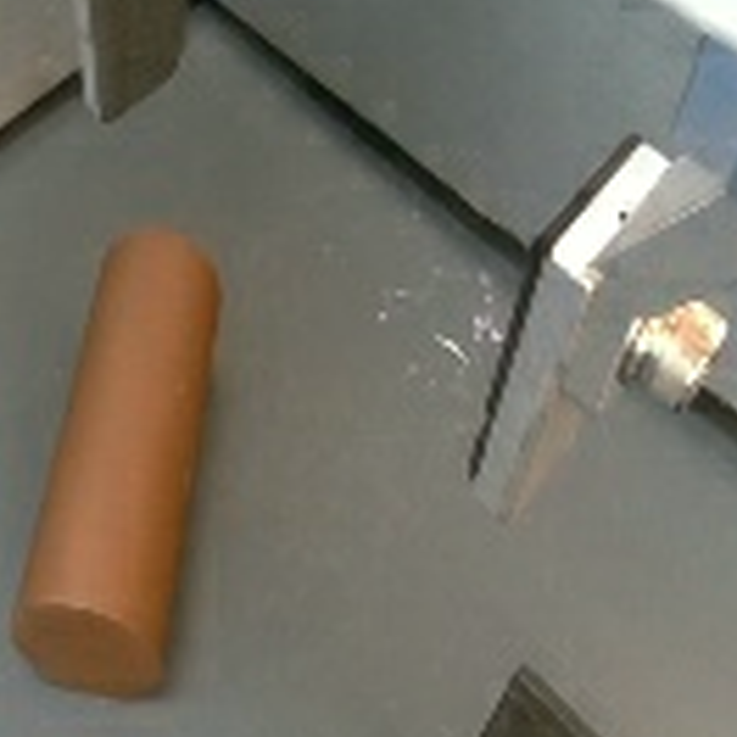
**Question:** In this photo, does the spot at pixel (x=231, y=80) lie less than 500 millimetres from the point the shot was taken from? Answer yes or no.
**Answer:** yes

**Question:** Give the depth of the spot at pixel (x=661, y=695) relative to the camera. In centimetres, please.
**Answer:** 25.7 centimetres

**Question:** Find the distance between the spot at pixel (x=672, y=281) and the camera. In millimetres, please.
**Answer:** 107 millimetres

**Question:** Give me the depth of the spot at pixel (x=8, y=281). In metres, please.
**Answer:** 0.303 metres

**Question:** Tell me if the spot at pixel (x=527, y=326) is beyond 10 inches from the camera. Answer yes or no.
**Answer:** no

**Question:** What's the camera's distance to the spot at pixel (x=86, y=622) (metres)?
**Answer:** 0.207 metres

